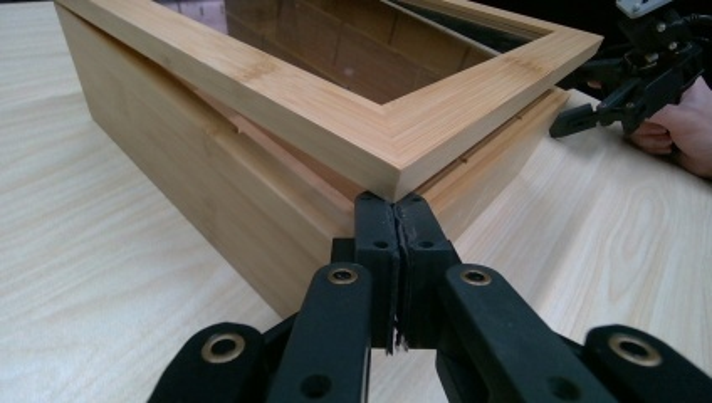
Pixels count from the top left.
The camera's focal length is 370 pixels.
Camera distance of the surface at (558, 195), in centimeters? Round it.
Around 29 centimeters
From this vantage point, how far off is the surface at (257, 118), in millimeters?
Around 114 millimeters
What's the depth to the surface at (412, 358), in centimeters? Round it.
Around 17 centimeters
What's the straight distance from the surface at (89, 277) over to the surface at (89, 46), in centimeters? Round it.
Around 12 centimeters
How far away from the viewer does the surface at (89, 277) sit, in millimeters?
Around 168 millimeters
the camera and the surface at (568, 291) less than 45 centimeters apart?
Yes
